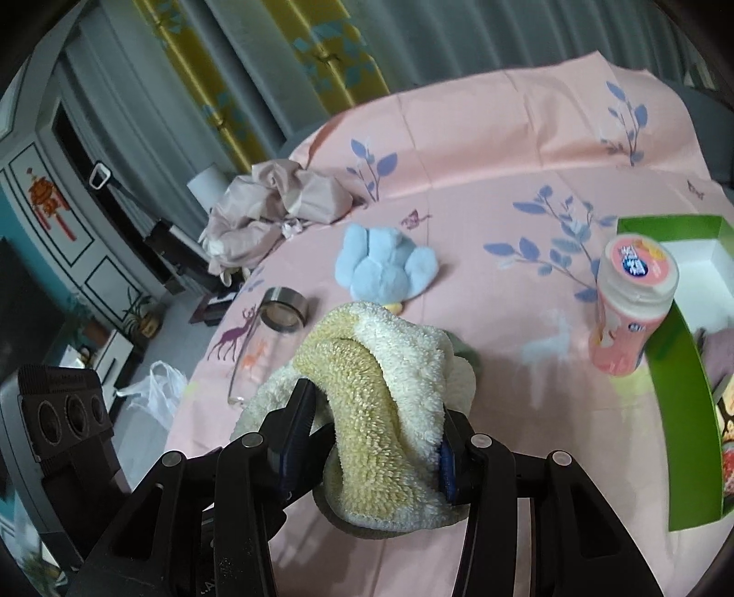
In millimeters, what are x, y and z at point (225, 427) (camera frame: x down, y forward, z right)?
(145, 311, -178)

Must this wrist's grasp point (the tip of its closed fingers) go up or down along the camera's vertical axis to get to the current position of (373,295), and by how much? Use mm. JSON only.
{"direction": "up", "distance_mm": 57}

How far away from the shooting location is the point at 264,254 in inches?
22.95

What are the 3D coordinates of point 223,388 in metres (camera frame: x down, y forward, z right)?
(0.107, 0.366, -0.206)

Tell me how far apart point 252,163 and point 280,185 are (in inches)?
26.38

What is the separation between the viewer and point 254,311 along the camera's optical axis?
460 millimetres

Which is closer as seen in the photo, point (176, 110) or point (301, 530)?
point (301, 530)

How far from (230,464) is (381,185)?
2.006 ft

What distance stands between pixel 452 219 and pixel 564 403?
1.038ft

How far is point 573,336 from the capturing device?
209 millimetres

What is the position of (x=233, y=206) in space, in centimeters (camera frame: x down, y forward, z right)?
(-23.6, 54.4, -28.8)

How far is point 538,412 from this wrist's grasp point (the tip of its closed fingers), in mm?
154

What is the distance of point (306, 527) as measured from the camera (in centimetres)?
19.4

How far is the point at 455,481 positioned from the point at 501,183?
1.675 feet

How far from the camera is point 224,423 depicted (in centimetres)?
31.8

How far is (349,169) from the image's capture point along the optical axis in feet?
1.85

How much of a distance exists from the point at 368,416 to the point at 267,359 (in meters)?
0.32

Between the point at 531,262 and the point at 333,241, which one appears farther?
the point at 333,241

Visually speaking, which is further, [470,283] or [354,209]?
[354,209]

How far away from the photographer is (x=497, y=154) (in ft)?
1.46

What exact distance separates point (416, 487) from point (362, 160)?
0.60 m

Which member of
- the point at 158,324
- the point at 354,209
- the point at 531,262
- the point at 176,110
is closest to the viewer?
the point at 531,262

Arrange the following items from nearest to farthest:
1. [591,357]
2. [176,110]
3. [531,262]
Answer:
[591,357] → [531,262] → [176,110]

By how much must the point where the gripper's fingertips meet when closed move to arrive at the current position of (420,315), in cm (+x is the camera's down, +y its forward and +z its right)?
(-3.5, 18.1, 6.0)

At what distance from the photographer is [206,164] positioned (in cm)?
103.2

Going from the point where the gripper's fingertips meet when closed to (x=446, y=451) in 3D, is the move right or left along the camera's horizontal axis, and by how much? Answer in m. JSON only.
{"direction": "right", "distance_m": 0.023}

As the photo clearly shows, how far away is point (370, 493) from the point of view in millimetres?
70
